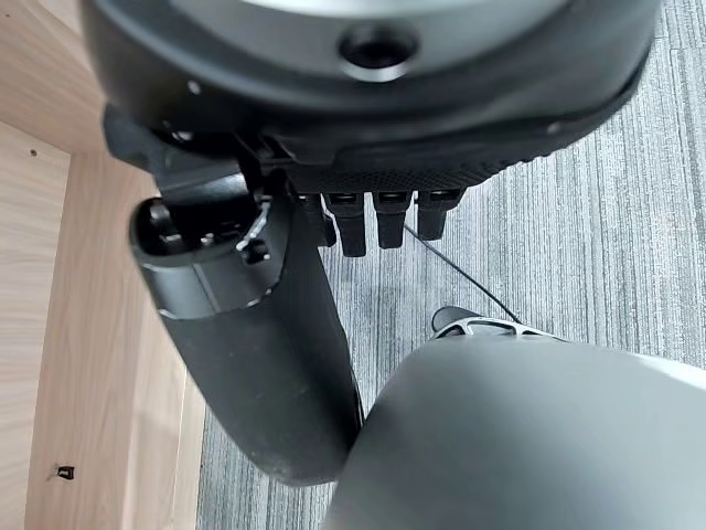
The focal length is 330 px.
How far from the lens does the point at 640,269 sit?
50.6cm

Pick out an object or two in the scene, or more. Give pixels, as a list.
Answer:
- grey carpet [574,242]

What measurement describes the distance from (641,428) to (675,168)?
62.8 cm

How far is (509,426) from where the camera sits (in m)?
0.09

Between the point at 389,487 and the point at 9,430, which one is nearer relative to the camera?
the point at 389,487

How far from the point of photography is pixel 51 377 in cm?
61.9

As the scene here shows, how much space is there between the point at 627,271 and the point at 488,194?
0.772 ft

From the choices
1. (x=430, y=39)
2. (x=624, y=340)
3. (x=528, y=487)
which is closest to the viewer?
(x=430, y=39)

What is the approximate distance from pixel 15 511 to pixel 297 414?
2.865ft

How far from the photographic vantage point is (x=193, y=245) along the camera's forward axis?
0.201ft

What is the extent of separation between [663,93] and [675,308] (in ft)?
1.12

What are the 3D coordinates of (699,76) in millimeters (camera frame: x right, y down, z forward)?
(550, -319, 517)

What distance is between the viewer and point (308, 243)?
0.216 ft

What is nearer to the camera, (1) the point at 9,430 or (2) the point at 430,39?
(2) the point at 430,39

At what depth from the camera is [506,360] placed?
0.11 metres

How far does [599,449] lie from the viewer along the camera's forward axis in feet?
0.27

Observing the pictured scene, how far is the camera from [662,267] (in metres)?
0.50

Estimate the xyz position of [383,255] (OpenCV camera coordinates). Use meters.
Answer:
(0.054, -0.039, 0.594)
